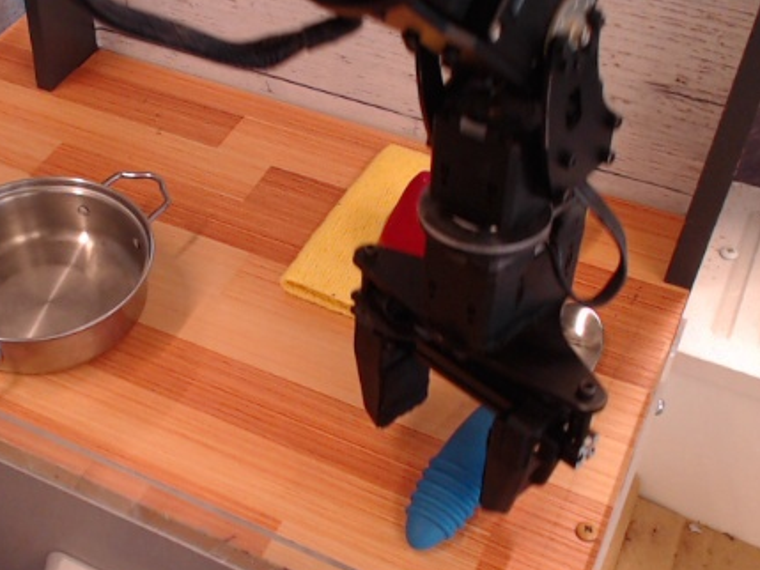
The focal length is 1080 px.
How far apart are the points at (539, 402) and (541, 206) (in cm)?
6.3
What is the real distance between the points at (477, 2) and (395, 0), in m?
0.043
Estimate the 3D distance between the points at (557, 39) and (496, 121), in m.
0.035
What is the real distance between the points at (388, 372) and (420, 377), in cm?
2.3
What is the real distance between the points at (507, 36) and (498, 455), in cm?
15.1
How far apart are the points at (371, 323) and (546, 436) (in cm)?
7.3
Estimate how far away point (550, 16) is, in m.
0.265
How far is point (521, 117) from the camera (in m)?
0.298
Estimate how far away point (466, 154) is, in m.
0.305
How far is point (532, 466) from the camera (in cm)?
34.3
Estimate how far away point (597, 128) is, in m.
0.308
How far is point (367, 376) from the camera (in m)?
0.394
